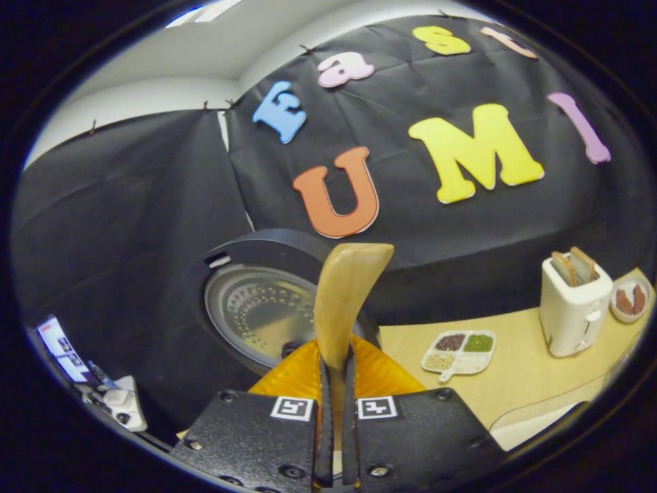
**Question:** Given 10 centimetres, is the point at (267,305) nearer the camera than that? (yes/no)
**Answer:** No.

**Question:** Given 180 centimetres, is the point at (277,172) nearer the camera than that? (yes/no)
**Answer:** Yes.

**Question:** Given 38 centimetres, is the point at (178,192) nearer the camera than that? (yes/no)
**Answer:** No.

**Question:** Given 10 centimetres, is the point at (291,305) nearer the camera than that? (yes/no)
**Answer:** No.

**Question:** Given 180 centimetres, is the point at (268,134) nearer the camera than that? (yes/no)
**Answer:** Yes.

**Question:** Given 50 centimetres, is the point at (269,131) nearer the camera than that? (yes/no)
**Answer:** No.

